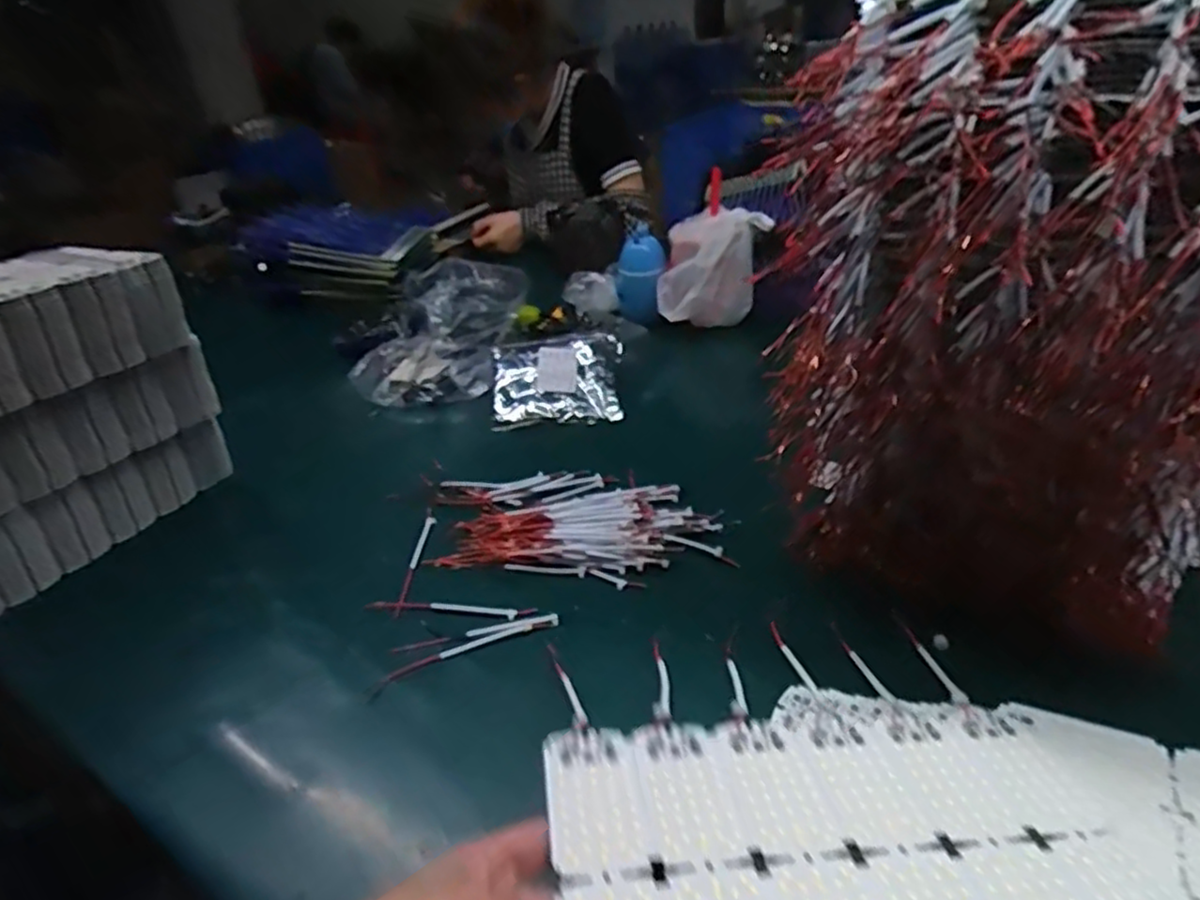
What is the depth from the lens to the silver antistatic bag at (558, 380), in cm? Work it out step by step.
Edge pixels: (492, 394), (618, 394)
Physical size across the view ≈ 16.1 cm
Size in the image = 618 − 492 = 126 px
Focal length ≈ 710 px
Distance from the camera = focal length × physical size ÷ size in the image = 710 × 16.1 ÷ 126 = 90.7 cm
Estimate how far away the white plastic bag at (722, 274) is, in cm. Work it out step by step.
Edge pixels: (724, 206), (696, 326)
Physical size across the view ≈ 17.9 cm
Size in the image = √((724 − 696)² + (326 − 206)²) = 123 px
Distance from the camera = focal length × physical size ÷ size in the image = 710 × 17.9 ÷ 123 = 103.3 cm
